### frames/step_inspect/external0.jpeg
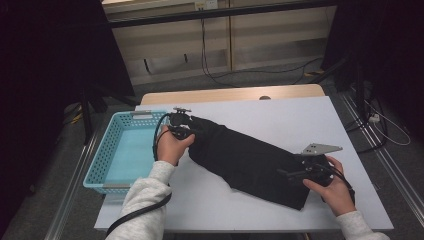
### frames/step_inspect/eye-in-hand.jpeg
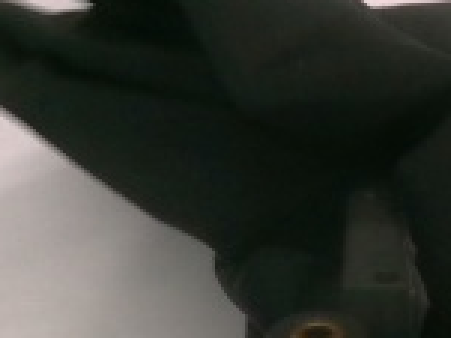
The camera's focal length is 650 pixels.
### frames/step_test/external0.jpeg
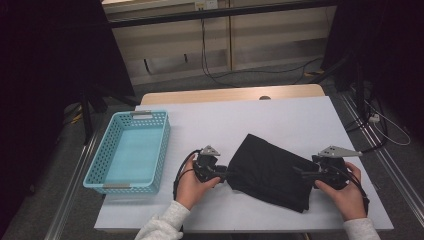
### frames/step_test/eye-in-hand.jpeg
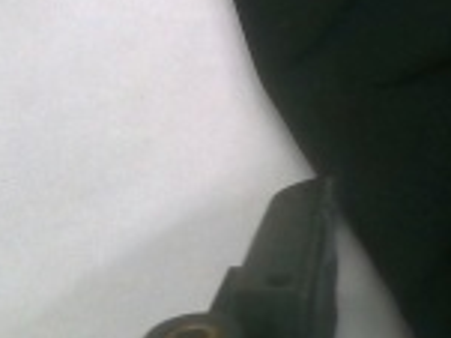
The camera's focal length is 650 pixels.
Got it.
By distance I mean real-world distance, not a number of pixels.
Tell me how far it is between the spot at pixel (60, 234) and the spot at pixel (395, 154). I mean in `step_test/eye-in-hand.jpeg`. Around 6.0 centimeters.
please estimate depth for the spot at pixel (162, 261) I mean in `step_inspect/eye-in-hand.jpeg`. 18.0 centimeters from the camera.
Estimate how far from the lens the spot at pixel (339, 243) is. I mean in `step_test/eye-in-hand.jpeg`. Its depth is about 9.8 centimeters.
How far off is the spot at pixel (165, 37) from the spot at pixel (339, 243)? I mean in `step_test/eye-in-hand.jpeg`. Around 5.8 centimeters.
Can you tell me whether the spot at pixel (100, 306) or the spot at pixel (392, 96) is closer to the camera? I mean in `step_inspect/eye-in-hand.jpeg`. The spot at pixel (392, 96) is nearer.
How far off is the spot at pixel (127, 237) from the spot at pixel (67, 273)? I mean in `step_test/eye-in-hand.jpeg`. Looks like 1.1 centimeters.
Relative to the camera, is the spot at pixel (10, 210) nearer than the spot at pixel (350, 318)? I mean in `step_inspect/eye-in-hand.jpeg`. No.
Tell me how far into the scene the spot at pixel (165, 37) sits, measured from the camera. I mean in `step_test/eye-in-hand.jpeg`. Its depth is about 13.3 centimeters.
